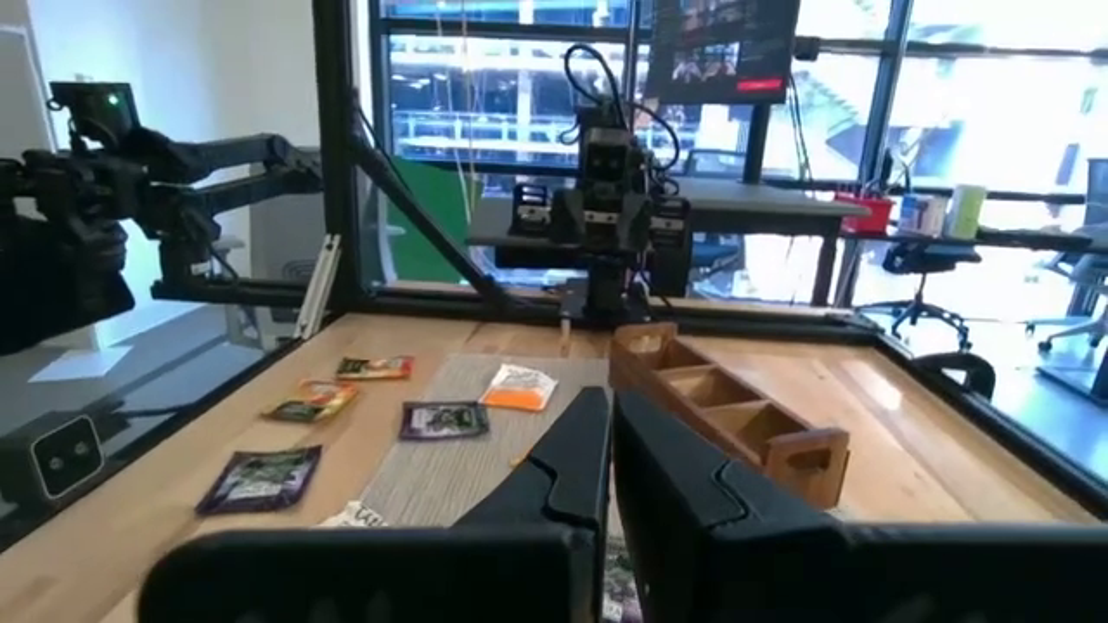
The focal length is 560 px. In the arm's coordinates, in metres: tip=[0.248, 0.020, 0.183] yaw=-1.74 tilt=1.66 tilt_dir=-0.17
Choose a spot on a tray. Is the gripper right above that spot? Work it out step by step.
Tray: pixel (727, 407)
Where the gripper would land: below the picture
Gap right in the picture ~ 0.126 m
Gap up in the picture ~ 0.311 m
Picture right, in the arm's axes = (cos(yaw), sin(yaw)) = (cos(-1.74), sin(-1.74)) = (-0.168, -0.986)
Picture up, in the arm's axes = (-sin(yaw), cos(yaw)) = (0.986, -0.168)
Move = gap right * picture right + gap up * picture up = 0.126 * (-0.168, -0.986) + 0.311 * (0.986, -0.168) = (0.285, -0.176) m
Goal = tip + move = (0.248, 0.020) + (0.285, -0.176) = (0.533, -0.156) m
Distance to move = sqrt(0.285**2 + (-0.176)**2) = 0.335 m
Lined up (within 0.02 m)? 0.335 >= 0.02, so no
